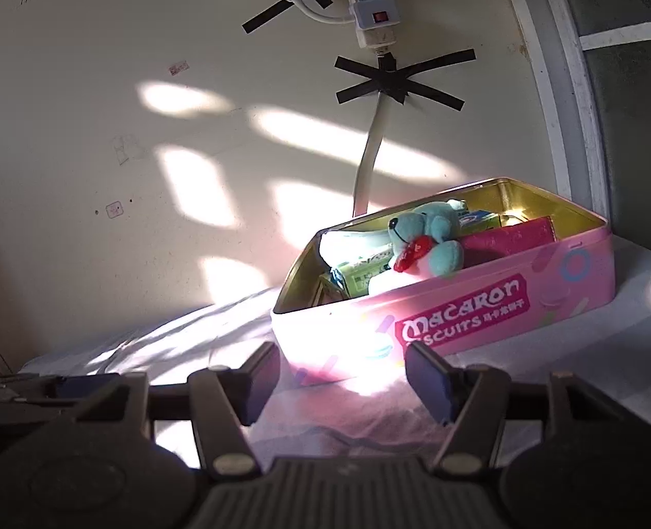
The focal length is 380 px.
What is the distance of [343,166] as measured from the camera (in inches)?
23.50

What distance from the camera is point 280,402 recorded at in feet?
1.095

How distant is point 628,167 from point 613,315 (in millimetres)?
355

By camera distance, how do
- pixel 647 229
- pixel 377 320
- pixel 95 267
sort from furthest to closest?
pixel 95 267 > pixel 647 229 > pixel 377 320

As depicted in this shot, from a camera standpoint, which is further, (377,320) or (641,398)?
(377,320)

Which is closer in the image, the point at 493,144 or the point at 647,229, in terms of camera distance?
the point at 647,229

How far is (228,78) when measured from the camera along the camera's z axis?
1.799 ft

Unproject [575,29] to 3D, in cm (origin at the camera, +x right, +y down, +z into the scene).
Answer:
(39.5, -37.8, 45.0)

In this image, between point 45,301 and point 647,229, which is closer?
point 647,229

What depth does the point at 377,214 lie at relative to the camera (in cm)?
58.7

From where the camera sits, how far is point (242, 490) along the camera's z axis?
5.1 cm

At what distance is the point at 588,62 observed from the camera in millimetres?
460

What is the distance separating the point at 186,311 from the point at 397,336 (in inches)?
18.57

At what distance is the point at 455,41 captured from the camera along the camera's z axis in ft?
1.760

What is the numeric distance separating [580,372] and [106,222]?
70.3 centimetres

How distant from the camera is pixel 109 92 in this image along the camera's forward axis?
544mm

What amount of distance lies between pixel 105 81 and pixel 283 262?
0.445 m

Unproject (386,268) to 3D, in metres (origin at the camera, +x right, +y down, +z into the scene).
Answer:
(0.066, 0.004, 0.420)

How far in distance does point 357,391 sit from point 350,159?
0.387 m

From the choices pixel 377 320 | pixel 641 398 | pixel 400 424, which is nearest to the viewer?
pixel 641 398

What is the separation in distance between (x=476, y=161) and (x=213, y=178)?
42.7cm

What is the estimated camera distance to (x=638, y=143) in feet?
1.381

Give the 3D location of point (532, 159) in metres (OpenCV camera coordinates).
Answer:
(0.356, -0.183, 0.598)
